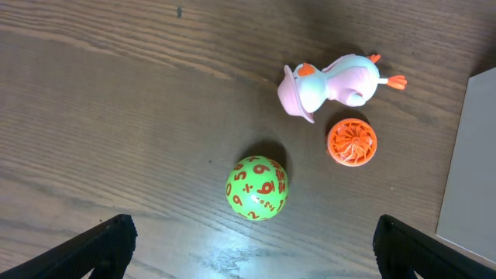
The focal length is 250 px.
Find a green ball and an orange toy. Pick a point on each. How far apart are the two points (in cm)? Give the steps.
Green ball: at (257, 186), depth: about 23.5 cm
Orange toy: at (352, 139), depth: about 27.0 cm
Offset in the image plane: about 11.2 cm
Depth offset = 27.0 - 23.5 = 3.5 cm
Straight-line distance = sqrt(offset in the image plane^2 + depth offset^2) = sqrt(11.2^2 + 3.5^2) = 11.7 cm
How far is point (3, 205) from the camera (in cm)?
32.8
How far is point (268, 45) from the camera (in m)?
0.31
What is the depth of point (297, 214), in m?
0.29
